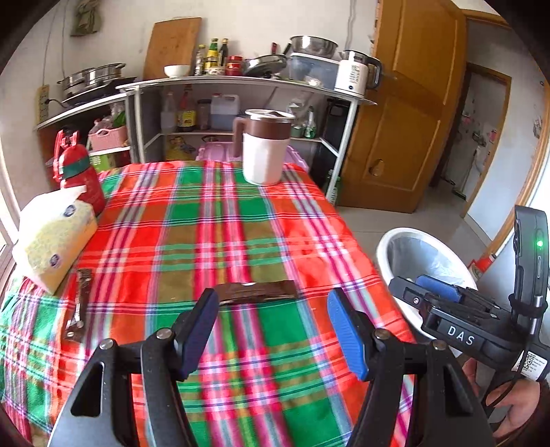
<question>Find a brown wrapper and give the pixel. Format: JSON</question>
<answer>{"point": [256, 292]}</answer>
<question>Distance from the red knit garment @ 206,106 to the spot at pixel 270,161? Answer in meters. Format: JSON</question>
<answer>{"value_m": null}</answer>
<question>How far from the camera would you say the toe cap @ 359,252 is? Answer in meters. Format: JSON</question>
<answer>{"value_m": null}</answer>
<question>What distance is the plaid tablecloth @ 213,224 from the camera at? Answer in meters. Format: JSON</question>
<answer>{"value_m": 0.293}</answer>
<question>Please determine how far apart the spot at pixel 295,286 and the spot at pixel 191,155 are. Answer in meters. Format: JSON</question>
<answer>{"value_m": 1.191}</answer>
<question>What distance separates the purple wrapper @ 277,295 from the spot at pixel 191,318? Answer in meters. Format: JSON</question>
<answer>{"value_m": null}</answer>
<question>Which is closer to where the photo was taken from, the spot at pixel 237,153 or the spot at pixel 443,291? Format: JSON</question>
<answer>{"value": "spot at pixel 443,291"}</answer>
